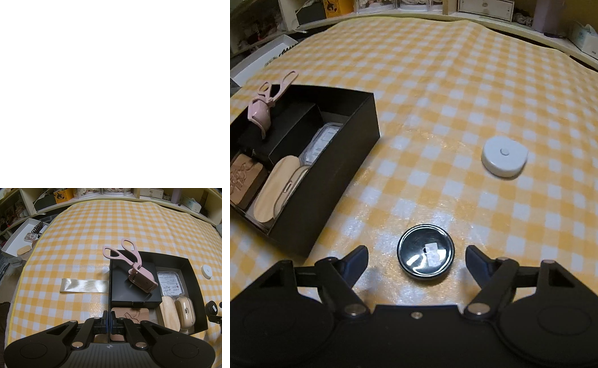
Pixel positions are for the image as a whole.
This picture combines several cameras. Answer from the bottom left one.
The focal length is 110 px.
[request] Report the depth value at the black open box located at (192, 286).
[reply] about 8.0 inches
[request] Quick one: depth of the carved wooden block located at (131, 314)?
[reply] about 7.6 inches
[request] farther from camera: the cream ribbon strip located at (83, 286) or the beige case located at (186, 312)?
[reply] the cream ribbon strip
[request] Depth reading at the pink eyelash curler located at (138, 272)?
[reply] about 6.6 inches
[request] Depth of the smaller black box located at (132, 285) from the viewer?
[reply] about 7.9 inches
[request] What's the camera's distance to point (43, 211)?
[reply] about 19.9 inches
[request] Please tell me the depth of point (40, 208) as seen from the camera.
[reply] about 20.4 inches
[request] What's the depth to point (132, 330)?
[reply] about 3.0 inches
